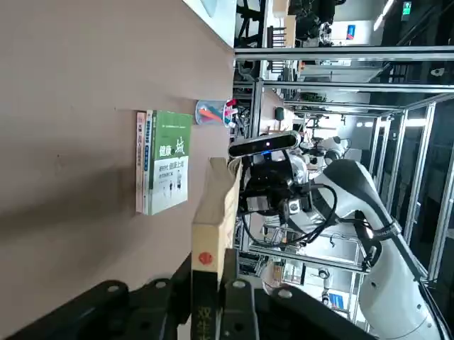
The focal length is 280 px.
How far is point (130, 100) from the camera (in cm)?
57.5
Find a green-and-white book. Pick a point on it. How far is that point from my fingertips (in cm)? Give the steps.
Where the fingertips would meet: at (213, 263), depth ~ 15.6 cm
Green-and-white book: at (171, 129), depth ~ 66.0 cm
Forward = object depth - fingertip depth = 66.0 - 15.6 = 50.4 cm
Right of the fingertips ~ -12.8 cm
Down from the fingertips ~ -15.8 cm
Straight-line distance = sqrt(forward**2 + right**2 + down**2) = sqrt(50.4**2 + (-12.8)**2 + (-15.8)**2) = 54.3 cm
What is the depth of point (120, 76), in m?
0.539
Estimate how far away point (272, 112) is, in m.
2.329
